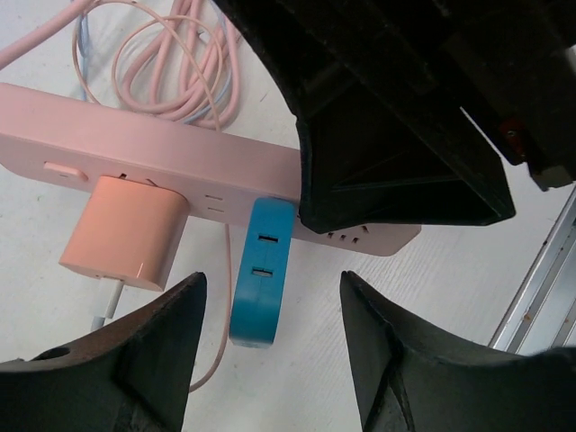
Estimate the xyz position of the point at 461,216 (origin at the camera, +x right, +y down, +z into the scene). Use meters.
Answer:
(0.050, -0.001, 0.105)

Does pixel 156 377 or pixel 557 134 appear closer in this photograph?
pixel 557 134

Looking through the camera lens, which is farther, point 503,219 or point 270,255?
point 270,255

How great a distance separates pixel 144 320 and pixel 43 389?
0.044 meters

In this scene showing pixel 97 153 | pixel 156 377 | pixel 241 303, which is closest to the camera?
pixel 156 377

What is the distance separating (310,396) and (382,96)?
0.851ft

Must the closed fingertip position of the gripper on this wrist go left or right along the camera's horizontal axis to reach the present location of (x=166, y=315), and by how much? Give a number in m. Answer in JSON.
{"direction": "left", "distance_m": 0.028}

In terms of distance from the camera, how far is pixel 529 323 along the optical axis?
0.934ft

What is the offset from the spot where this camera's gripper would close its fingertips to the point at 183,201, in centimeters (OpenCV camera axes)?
(-4.3, -3.3, 1.3)

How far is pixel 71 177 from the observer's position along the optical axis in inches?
6.38

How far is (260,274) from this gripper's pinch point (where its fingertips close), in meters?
0.026

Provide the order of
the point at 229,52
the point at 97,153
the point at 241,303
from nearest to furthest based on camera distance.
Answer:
1. the point at 241,303
2. the point at 97,153
3. the point at 229,52

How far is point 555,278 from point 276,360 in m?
0.242

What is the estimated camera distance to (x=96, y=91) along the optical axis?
0.307m

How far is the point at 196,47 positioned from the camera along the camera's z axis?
318 mm

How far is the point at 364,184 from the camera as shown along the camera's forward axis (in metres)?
0.112

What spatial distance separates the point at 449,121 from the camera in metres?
0.078

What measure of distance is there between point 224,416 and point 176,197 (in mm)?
194

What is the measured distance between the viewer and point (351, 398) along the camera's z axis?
10.69 inches

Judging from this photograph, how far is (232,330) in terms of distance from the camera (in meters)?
0.121

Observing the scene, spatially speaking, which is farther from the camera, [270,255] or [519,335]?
[519,335]

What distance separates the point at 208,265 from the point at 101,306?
0.140 meters

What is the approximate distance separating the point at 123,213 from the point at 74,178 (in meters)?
0.037

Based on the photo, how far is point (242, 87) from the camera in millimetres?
313

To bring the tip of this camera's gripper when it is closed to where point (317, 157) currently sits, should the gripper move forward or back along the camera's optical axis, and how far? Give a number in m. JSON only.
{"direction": "back", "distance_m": 0.038}

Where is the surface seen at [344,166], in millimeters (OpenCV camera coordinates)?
(16, -17, 113)

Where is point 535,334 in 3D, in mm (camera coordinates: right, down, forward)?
(198, 94, 283)
